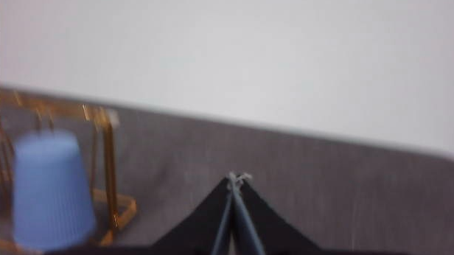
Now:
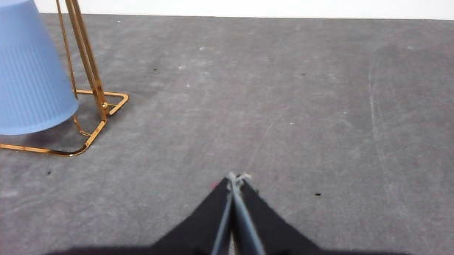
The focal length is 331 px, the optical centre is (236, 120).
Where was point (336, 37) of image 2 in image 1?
[328, 159]
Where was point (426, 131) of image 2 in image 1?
out of view
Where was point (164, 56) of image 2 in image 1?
[174, 162]
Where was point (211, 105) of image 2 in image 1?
hidden
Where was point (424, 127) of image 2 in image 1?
out of view
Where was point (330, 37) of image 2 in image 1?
[323, 158]
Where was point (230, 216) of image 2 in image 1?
on the gripper
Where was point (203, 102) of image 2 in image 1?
hidden
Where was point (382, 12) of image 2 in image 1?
[371, 136]
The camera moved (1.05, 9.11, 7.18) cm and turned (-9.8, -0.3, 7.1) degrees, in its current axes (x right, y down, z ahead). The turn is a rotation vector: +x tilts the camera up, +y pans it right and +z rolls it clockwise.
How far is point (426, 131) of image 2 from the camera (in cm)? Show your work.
Same point in image 1: out of view, so can't triangulate
Depth ≈ 36.3 cm
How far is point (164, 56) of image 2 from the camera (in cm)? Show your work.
Same point in image 1: (174, 162)
Lens distortion: small
Corrected for the turn = (174, 162) rotated by (9.8, 0.3, -7.1) degrees = (178, 112)
Parallax in y = 112 - 56 = 56 px
Pixels from centre = 112 - 120 = -8 px
Depth = (focal length · move down - pixels from centre · move ahead) / parallax = (331 · 9.11 - (-8) · 7.18) / 56 = (3015.41 - (-57.44)) / 56 = 3072.85 / 56 = 54.9 cm
